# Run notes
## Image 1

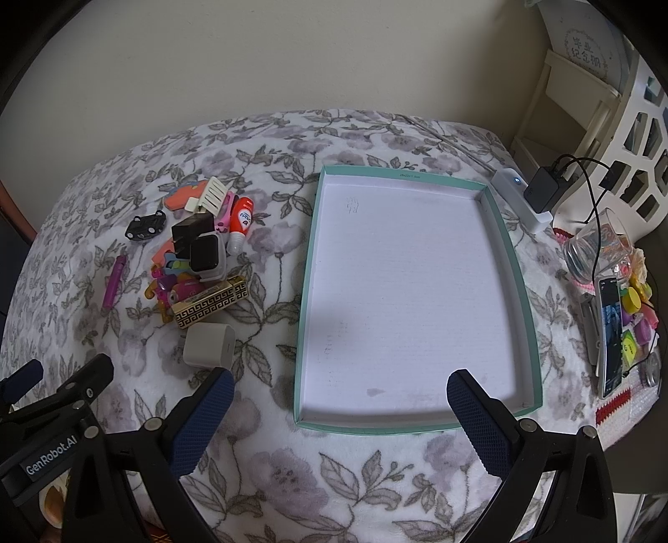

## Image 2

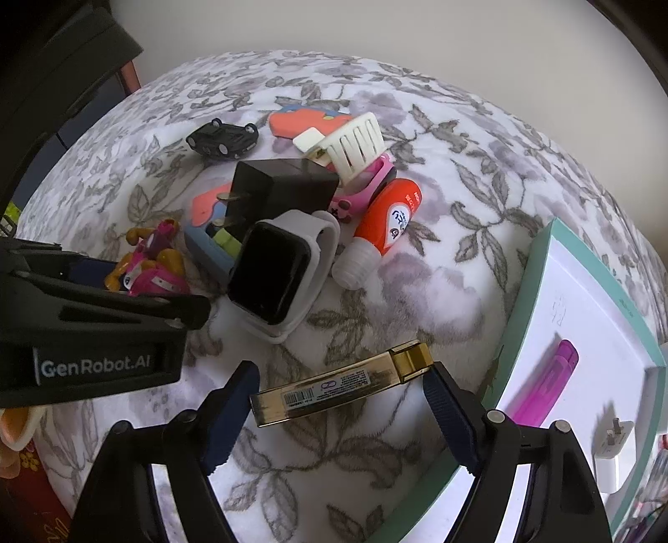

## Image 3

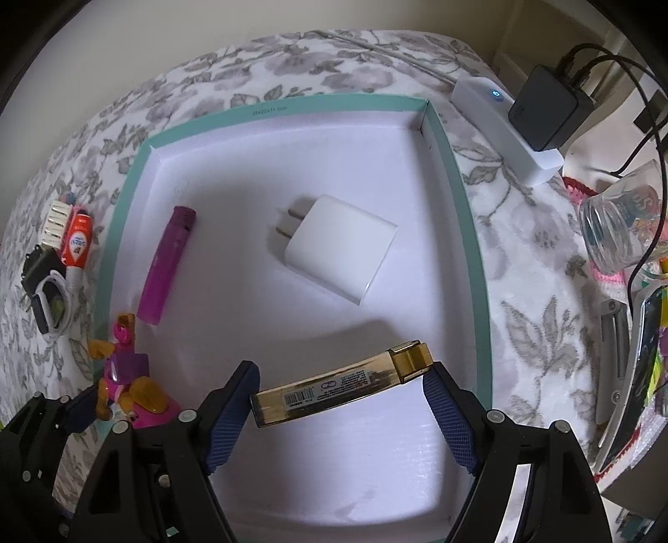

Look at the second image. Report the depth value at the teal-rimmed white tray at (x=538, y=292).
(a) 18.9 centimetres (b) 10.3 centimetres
b
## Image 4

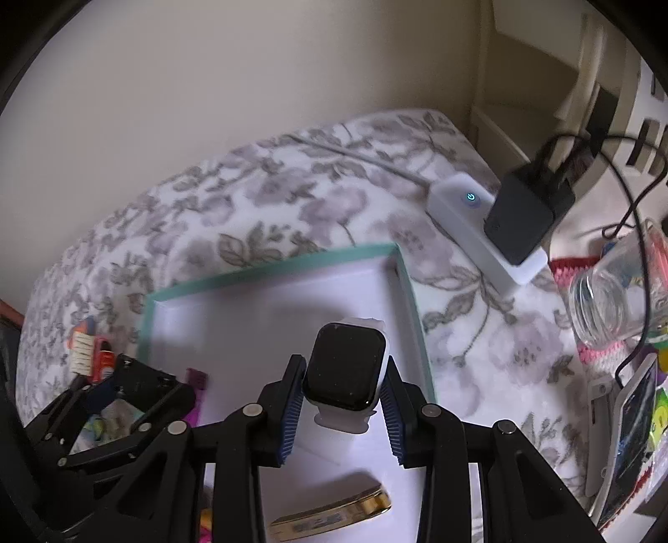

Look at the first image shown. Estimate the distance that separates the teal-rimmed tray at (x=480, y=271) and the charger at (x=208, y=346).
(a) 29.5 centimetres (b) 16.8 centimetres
a
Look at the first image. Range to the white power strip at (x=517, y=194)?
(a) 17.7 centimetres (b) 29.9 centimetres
b
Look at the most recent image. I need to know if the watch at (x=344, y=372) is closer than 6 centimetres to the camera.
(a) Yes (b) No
b
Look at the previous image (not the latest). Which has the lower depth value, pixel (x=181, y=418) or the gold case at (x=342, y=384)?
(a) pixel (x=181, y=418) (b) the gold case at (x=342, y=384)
a
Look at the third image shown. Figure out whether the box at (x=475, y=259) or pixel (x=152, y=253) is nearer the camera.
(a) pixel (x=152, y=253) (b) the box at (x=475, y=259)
b
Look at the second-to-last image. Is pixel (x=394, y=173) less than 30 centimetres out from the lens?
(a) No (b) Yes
b
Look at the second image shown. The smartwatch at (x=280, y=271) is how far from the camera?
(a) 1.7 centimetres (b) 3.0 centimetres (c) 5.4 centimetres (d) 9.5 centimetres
d
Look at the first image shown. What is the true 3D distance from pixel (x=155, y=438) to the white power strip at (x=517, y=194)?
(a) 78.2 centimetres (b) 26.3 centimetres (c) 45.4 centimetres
c
